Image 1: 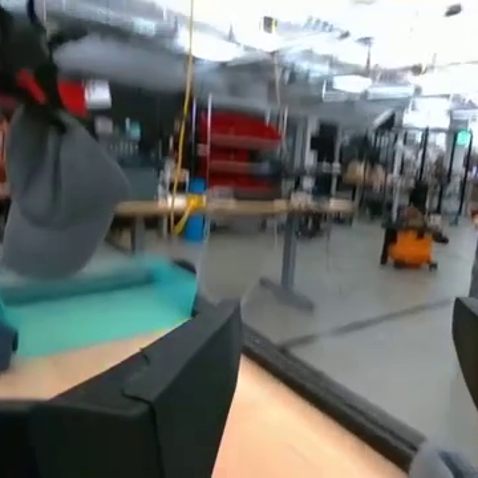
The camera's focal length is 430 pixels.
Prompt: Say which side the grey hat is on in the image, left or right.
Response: Left.

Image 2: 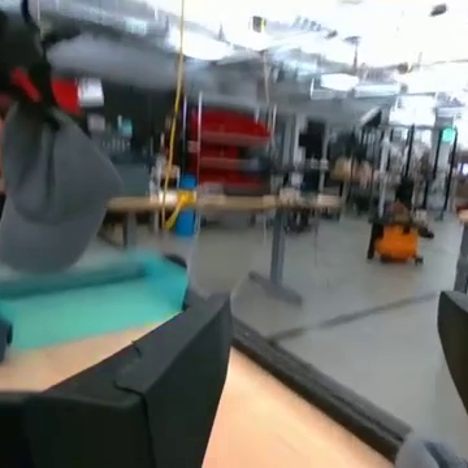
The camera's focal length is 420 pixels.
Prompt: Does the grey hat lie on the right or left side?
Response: Left.

